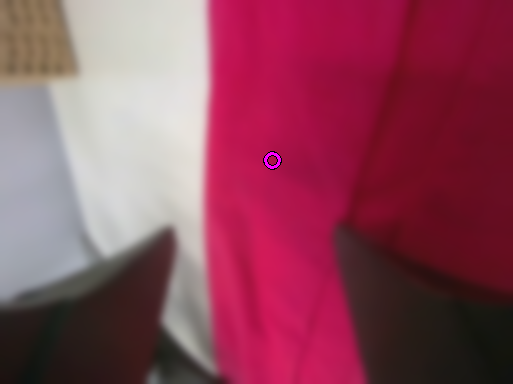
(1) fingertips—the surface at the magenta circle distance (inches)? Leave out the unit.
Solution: 1.6
